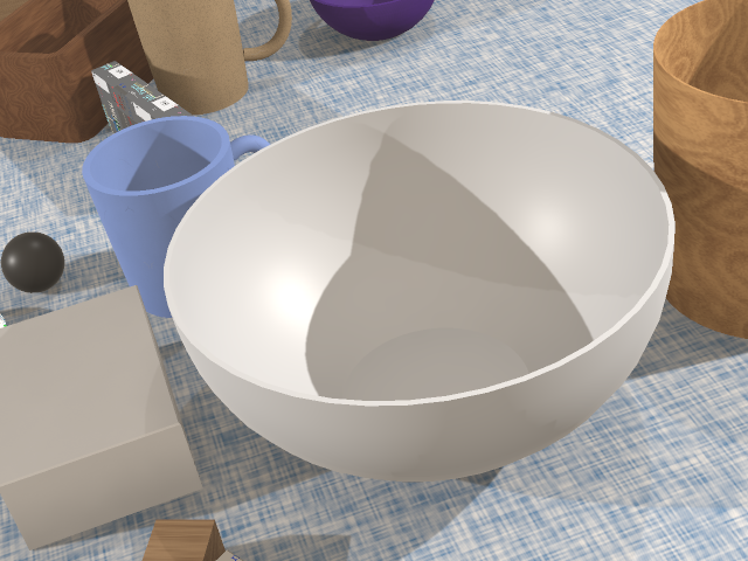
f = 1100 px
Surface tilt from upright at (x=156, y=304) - 4 deg
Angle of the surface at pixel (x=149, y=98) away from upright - 90 deg
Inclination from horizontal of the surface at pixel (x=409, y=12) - 68 deg
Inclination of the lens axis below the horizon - 37 deg
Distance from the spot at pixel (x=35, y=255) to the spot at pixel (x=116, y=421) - 18.3 centimetres
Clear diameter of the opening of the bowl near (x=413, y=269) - 22.1 centimetres
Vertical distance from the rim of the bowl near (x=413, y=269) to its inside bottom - 10.1 centimetres
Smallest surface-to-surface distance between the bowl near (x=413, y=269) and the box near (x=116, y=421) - 2.4 centimetres
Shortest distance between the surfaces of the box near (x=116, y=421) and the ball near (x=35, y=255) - 7.5 centimetres
